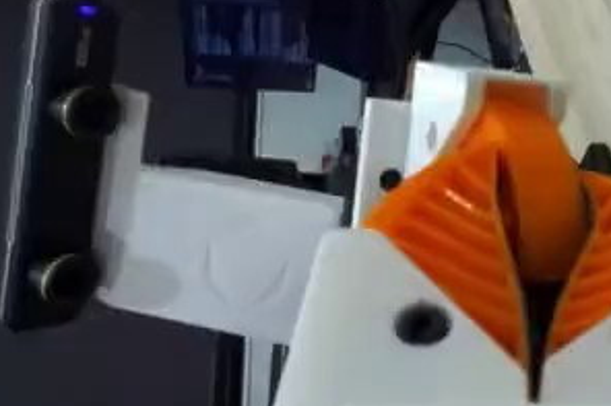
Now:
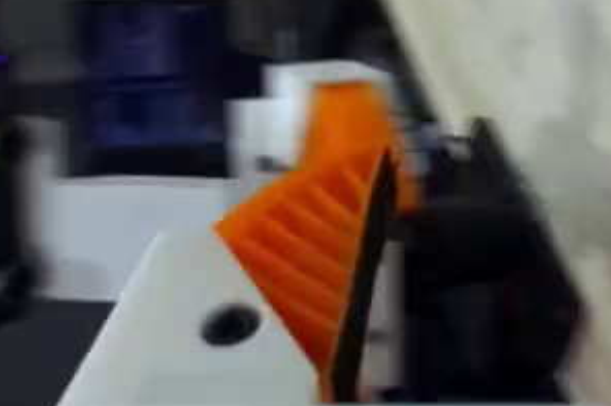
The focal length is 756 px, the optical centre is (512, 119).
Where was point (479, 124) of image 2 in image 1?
[596, 151]
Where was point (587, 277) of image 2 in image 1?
out of view
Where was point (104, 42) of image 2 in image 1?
out of view
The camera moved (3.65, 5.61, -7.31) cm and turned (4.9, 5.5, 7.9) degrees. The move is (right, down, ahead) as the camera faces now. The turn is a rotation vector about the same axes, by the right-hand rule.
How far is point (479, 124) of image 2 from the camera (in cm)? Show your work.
Match in image 1: (596, 151)
Lens distortion: small
Corrected for the turn = (596, 151) rotated by (-4.9, -5.5, -7.9) degrees = (532, 209)
Disparity in y = 209 - 124 = 85 px
Pixels from centre = 209 - 119 = 90 px
Depth = (focal length · move down - pixels from centre · move ahead) / disparity = (756 · 5.61 - 90 · (-7.31)) / 85 = (4241.16 - (-657.9)) / 85 = 4899.06 / 85 = 57.6 cm
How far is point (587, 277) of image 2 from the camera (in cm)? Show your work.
Match in image 1: out of view, so can't triangulate
Estimated depth ≈ 45.7 cm
